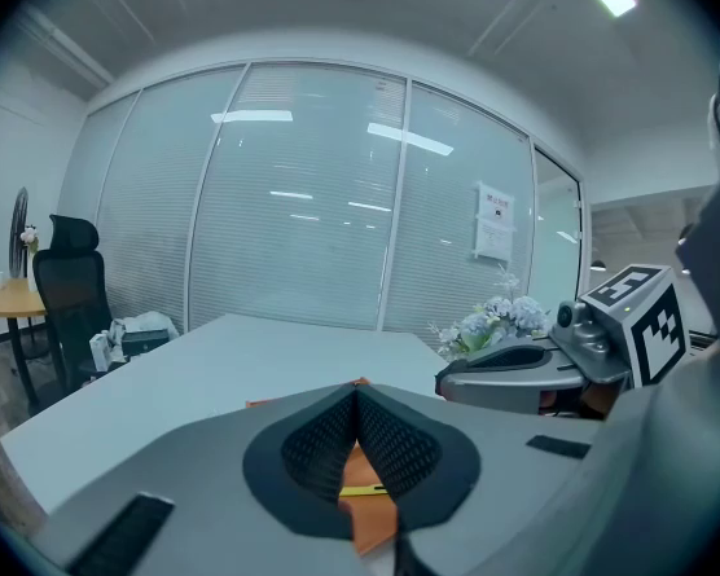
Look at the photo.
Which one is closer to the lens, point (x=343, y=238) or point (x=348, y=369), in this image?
point (x=348, y=369)
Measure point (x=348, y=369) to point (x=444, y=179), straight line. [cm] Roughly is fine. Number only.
116
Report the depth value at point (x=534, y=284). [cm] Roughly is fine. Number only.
120
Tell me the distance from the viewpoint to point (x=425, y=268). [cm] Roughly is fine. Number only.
107
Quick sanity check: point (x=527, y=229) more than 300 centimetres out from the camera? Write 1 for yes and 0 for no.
0
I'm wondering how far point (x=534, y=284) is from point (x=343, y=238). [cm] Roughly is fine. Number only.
145
